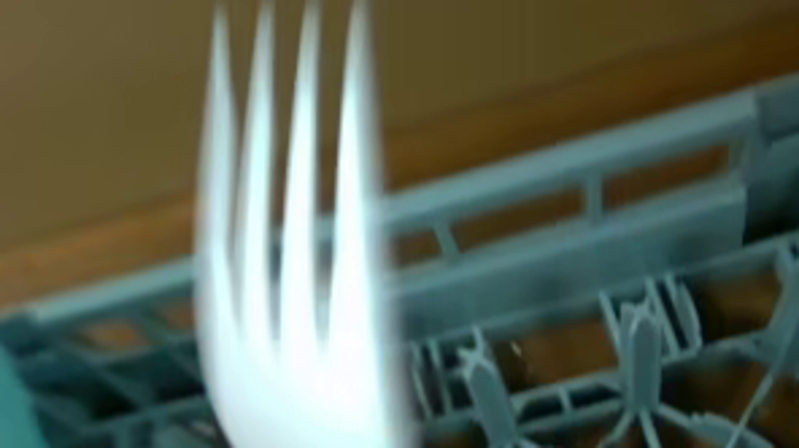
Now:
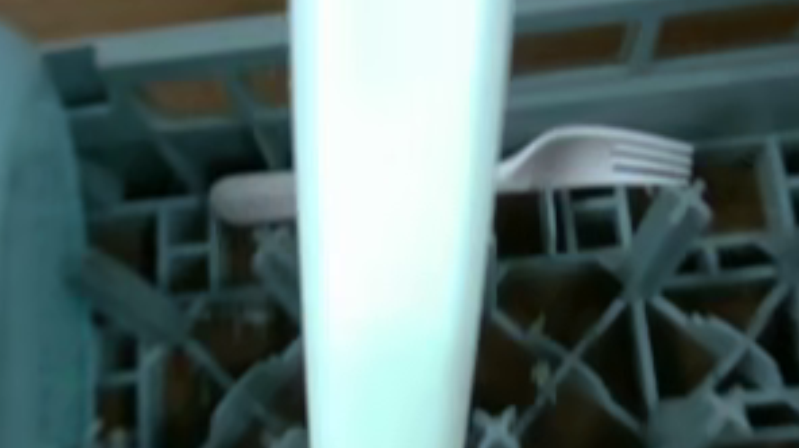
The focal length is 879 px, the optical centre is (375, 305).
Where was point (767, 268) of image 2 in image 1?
[614, 402]
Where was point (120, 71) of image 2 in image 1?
[54, 325]
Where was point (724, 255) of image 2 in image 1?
[575, 396]
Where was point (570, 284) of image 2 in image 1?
[453, 440]
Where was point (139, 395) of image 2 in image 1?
out of view
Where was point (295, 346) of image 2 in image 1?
out of view
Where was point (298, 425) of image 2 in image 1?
out of view
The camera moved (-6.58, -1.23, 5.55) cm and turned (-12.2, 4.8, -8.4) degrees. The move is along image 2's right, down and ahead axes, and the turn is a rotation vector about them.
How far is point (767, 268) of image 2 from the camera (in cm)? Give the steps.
In image 1: (614, 402)
Lens distortion: small
With the camera's turn undone = (614, 402) rotated by (12.2, -4.8, 8.4) degrees = (533, 242)
Shift in x = 533 − 767 = -234 px
Pixels from centre = 533 − 375 = 158 px
Depth = (focal length × move right − pixels from centre × move ahead) / shift = (879 × (-6.58) − 158 × 5.55) / (-234) = (-5783.82 − 876.9) / (-234) = -6660.72 / (-234) = 28.5 cm
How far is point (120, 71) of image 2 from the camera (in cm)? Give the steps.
In image 1: (54, 325)
Lens distortion: small
With the camera's turn undone = (54, 325) rotated by (12.2, -4.8, 8.4) degrees = (-27, 77)
Shift in x = -27 − 120 = -147 px
Pixels from centre = -27 − 375 = -402 px
Depth = (focal length × move right − pixels from centre × move ahead) / shift = (879 × (-6.58) − (-402) × 5.55) / (-147) = (-5783.82 − (-2231.1)) / (-147) = -3552.72 / (-147) = 24.2 cm
